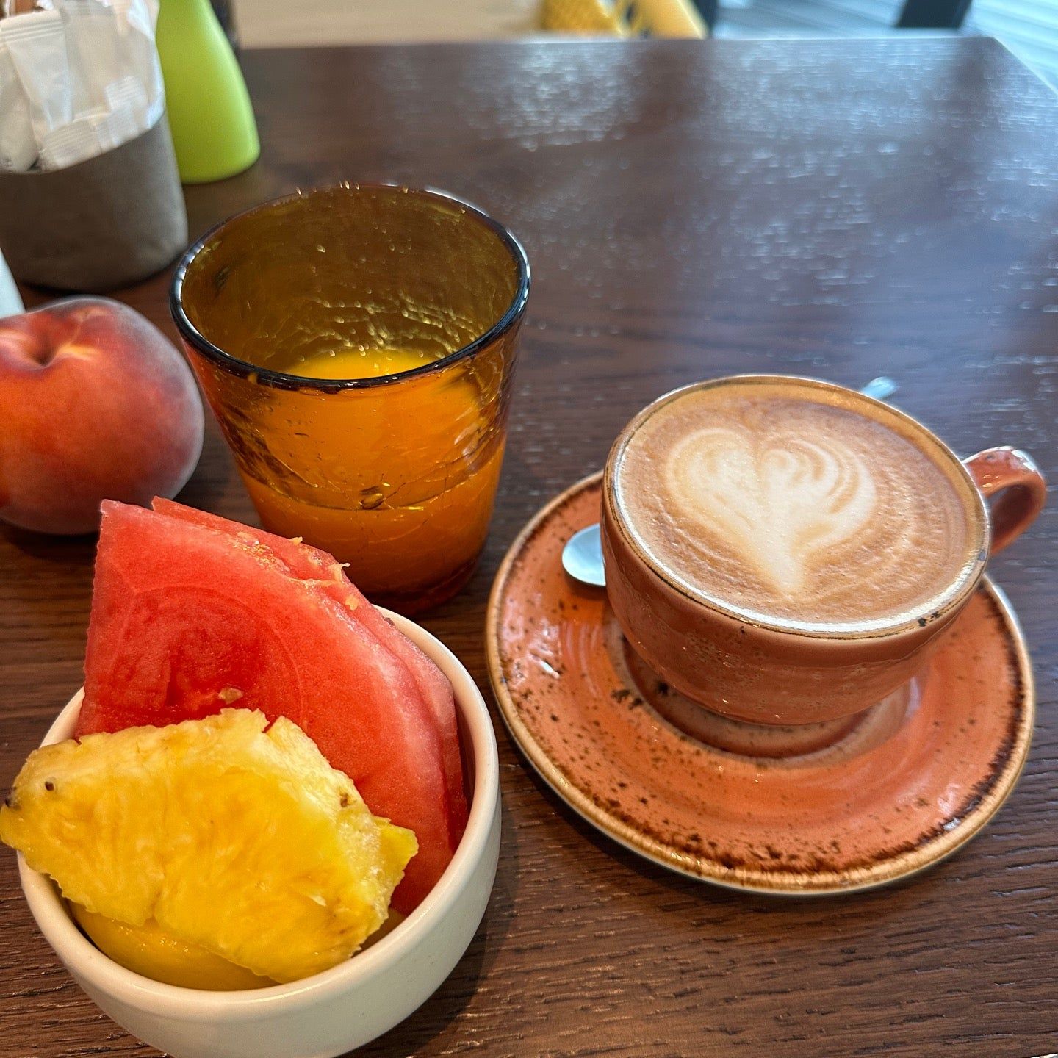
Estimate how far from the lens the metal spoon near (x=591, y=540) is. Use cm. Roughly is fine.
The camera is 39 centimeters from the metal spoon near (x=591, y=540).
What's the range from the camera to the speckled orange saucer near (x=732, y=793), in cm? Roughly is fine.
Estimated at 33 centimeters.
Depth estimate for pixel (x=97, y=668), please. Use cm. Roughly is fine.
Estimated at 28 centimeters.
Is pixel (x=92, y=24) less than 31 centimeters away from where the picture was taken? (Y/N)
N.
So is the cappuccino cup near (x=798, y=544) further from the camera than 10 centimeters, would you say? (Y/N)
Y.
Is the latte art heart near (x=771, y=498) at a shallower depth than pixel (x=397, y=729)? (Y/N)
N.
